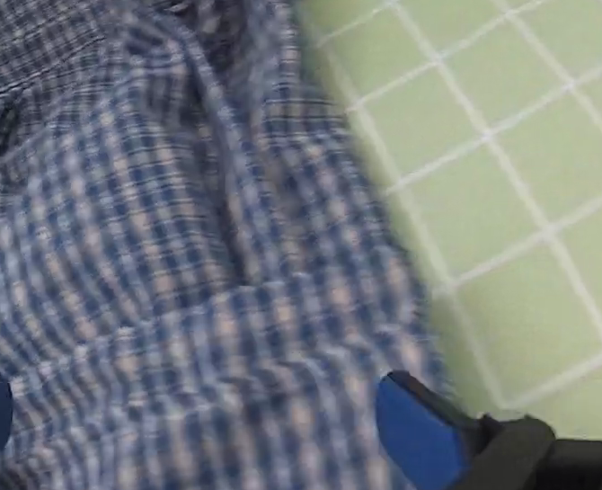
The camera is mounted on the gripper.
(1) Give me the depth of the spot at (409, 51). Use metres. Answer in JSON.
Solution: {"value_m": 0.299}
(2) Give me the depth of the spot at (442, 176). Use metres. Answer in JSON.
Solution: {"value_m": 0.260}
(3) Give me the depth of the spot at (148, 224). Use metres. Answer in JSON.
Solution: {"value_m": 0.231}
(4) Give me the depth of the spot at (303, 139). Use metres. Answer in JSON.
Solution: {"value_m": 0.262}
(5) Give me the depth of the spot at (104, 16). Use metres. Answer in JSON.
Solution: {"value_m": 0.375}
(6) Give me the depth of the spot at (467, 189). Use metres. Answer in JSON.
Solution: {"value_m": 0.252}
